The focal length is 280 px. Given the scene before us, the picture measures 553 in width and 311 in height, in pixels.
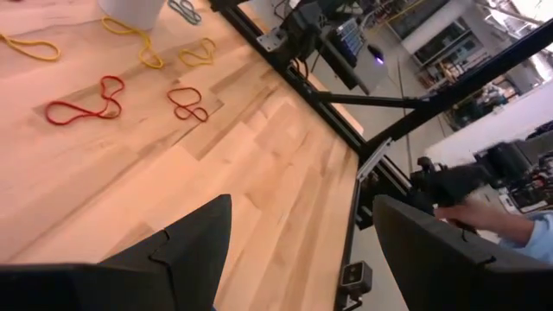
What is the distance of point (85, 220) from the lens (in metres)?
0.29

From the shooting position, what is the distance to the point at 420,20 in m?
4.97

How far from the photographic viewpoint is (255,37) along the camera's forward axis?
750 mm

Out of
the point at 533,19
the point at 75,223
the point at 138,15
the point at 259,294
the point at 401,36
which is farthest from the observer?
the point at 401,36

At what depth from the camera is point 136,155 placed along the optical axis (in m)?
0.37

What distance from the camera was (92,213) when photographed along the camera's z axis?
30.1cm

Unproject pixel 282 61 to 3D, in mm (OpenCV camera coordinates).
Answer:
(9, -260, 756)

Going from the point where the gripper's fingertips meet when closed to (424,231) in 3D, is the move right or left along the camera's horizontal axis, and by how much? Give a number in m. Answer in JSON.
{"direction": "right", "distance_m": 0.029}

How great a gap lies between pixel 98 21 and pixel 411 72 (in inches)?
212.49

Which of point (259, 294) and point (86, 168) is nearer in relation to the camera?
point (86, 168)

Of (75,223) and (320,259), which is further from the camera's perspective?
(320,259)

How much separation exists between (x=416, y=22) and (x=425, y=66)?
789 mm

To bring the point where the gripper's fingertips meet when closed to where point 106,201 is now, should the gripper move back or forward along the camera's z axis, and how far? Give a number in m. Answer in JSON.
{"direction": "forward", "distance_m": 0.207}

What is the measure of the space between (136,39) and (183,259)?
52.9 centimetres

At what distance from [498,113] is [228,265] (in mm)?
4451

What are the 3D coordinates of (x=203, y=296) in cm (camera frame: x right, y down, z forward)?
(-2.1, 3.8, 7.7)

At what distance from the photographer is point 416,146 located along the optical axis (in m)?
3.99

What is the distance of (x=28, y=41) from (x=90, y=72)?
0.234 feet

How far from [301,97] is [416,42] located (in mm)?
5311

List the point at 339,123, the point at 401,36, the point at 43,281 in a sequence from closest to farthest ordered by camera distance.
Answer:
the point at 43,281, the point at 339,123, the point at 401,36

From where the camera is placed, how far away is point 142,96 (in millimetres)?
427

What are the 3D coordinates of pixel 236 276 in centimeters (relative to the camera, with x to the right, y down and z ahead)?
(-5.7, 15.8, 37.2)

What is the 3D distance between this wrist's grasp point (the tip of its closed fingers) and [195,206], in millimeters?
310

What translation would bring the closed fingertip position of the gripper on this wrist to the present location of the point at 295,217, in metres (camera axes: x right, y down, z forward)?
(0.019, 0.089, 0.400)

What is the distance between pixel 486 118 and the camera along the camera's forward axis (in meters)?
3.71

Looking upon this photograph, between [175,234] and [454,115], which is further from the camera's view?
[454,115]

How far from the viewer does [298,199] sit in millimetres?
543
